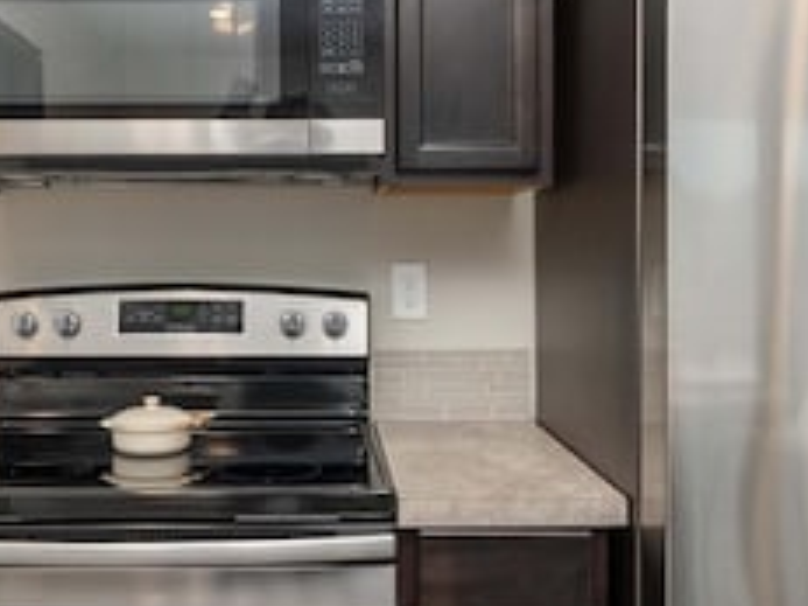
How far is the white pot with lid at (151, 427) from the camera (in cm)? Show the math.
Endpoints: (102, 422), (210, 422)
True size ≈ 18.3 cm
Size in the image = 210 - 102 = 108 px
Focal length ≈ 1140 px
Depth = focal length * true size / size in the image = 1140 * 18.3 / 108 = 193.2 cm
